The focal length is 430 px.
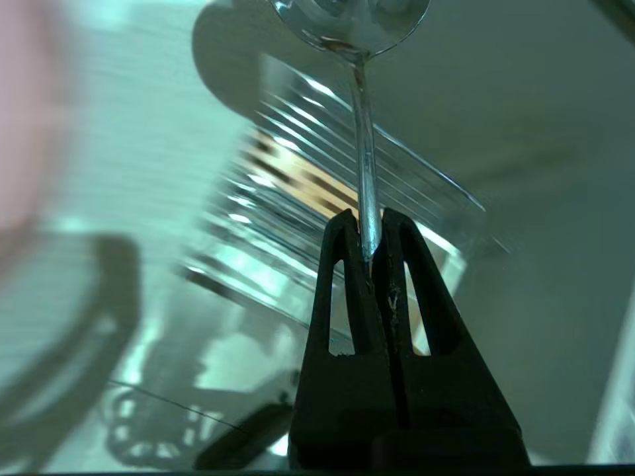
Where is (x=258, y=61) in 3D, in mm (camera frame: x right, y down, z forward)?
(-62, -184, 456)

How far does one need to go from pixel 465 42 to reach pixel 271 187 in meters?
0.270

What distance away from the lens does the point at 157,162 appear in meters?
0.425

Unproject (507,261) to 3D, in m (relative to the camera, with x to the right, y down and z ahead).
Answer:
(0.228, 0.029, 0.510)

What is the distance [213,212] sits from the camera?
446 millimetres

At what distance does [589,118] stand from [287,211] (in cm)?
37.5

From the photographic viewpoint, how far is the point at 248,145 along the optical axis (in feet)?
1.494

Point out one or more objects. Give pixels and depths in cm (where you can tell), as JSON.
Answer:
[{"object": "metal spoon", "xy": [365, 165]}, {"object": "pull-out dish rack", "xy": [299, 189], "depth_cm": 47.0}]

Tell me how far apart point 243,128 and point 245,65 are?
6.6 centimetres

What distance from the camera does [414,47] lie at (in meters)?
0.510

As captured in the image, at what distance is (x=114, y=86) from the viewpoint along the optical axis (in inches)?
16.27

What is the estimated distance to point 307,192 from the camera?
472mm

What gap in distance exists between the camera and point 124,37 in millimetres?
417

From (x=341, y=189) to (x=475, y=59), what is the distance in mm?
217

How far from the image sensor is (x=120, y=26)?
416mm
